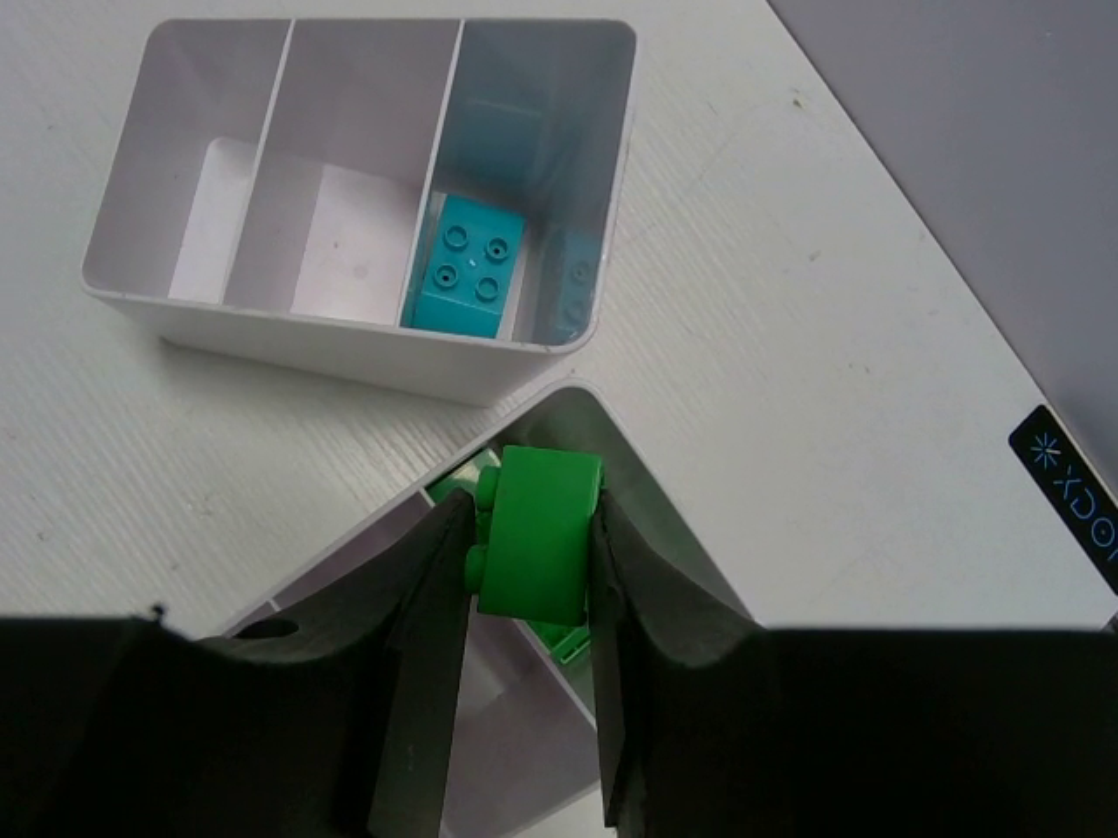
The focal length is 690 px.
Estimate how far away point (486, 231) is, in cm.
26.3
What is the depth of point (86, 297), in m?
0.27
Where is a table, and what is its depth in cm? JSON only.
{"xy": [839, 350], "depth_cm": 34.2}
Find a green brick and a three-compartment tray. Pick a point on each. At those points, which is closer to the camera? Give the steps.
Green brick: at (542, 550), depth ≈ 13.1 cm
Three-compartment tray: at (262, 323), depth ≈ 19.8 cm
Compare the depths: 13.1 < 19.8
Answer: green brick
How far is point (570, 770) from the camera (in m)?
0.20
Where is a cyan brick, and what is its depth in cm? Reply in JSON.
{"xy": [465, 262], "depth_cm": 26.0}
